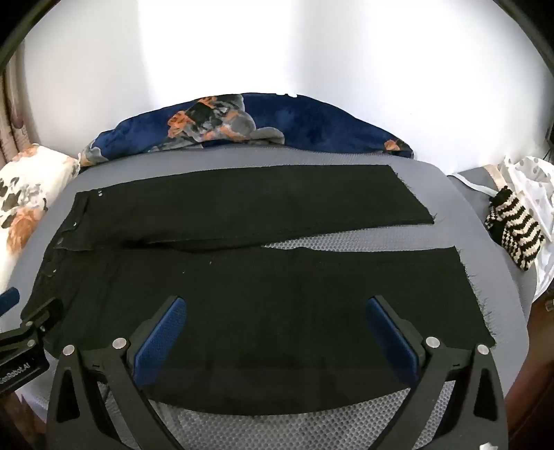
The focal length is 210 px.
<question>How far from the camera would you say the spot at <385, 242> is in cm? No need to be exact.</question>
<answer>29</answer>
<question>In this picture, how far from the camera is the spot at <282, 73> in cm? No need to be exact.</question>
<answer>45</answer>
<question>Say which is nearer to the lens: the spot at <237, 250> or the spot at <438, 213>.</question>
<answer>spot at <237, 250></answer>
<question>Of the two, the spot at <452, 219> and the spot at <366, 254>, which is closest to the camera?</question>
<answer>spot at <366, 254></answer>
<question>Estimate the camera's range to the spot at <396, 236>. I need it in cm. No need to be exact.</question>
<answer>29</answer>
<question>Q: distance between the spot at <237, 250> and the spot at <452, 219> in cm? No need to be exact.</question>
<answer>41</answer>
